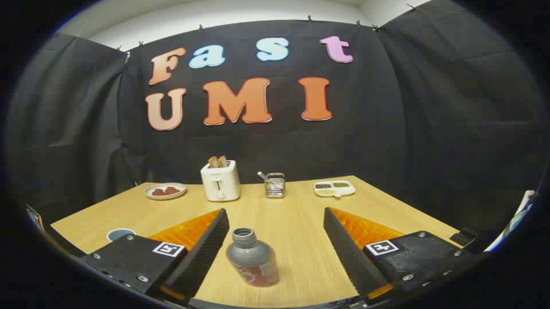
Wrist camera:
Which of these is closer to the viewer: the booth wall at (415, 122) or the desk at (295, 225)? It's the desk.
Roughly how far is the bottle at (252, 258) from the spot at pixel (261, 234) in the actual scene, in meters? They're about 0.331 m apart.
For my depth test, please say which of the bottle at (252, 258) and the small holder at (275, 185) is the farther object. The small holder, by depth.
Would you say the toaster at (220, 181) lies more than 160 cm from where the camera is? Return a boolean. False
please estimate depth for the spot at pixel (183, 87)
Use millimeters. 903 mm.
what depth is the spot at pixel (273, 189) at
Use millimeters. Depth: 787 mm.
